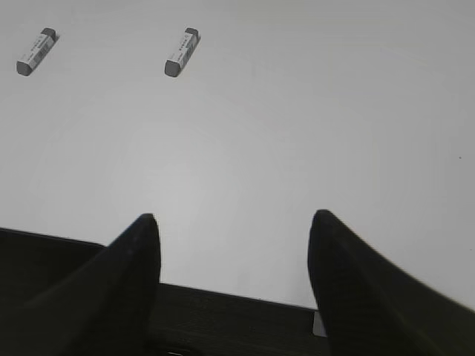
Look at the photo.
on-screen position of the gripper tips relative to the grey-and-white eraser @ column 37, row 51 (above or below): below
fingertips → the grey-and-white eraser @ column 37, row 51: 40 cm
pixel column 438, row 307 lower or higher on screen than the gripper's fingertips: lower
